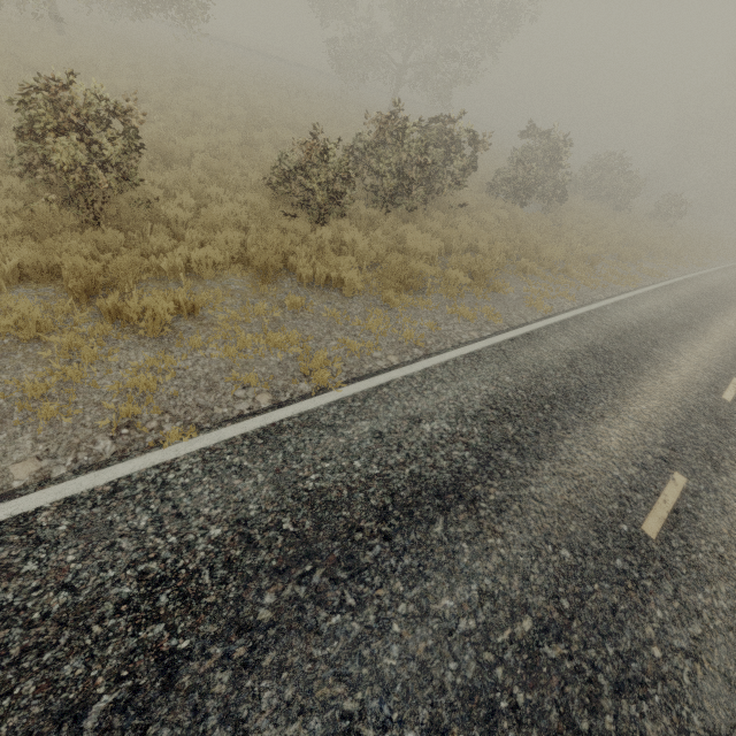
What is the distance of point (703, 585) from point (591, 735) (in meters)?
2.54

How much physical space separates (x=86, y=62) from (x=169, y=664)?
1986cm

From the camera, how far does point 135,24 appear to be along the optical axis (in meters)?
28.1

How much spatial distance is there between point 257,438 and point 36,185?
688 cm

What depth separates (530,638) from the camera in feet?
10.8

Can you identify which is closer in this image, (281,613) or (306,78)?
(281,613)

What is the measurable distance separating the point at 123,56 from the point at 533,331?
21.6 meters

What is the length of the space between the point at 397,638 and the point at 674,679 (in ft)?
8.79

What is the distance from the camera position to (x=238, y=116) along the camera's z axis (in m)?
15.6

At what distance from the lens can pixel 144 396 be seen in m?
4.34

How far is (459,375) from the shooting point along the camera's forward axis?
6129mm

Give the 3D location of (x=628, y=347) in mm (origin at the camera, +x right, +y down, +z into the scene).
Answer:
(6265, -484, 8852)

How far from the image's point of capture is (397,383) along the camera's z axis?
5.55 metres

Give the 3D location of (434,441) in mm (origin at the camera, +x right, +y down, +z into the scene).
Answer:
(863, 953, 4805)

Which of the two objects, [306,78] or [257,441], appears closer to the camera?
[257,441]

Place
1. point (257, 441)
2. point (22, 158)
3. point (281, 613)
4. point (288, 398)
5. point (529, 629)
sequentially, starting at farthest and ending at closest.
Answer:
point (22, 158) → point (288, 398) → point (257, 441) → point (529, 629) → point (281, 613)

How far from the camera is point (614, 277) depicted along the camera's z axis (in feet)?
46.4

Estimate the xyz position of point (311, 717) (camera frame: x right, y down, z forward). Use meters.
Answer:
(-0.39, 2.38, 2.51)

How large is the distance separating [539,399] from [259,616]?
5.18 meters

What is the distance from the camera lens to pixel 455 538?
381cm

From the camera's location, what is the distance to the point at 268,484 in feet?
12.3

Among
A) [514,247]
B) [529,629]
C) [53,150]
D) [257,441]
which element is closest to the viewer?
[529,629]

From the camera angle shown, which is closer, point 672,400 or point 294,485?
point 294,485
